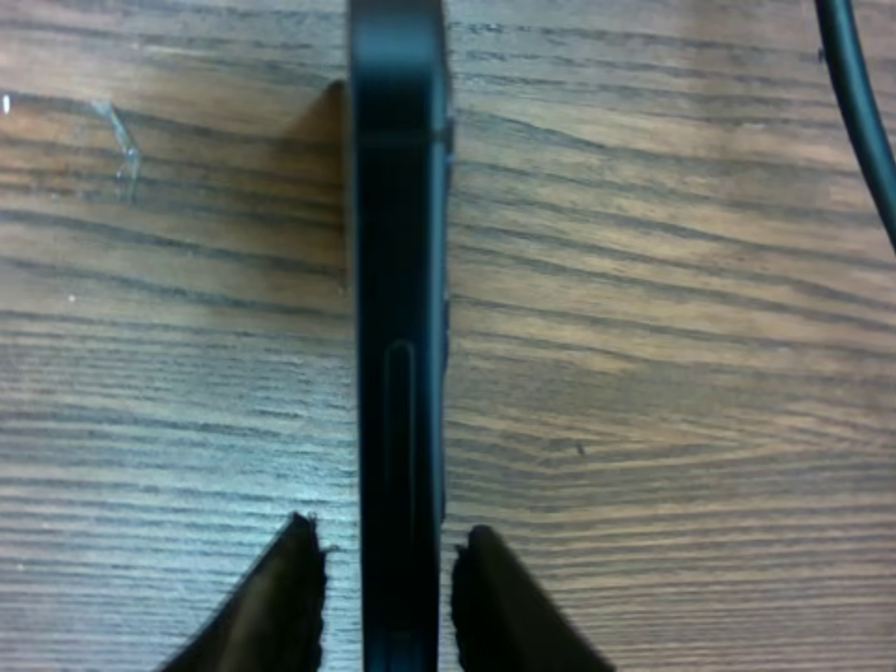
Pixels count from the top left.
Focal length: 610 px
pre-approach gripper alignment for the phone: 0.0 cm to the left, then 6.9 cm up
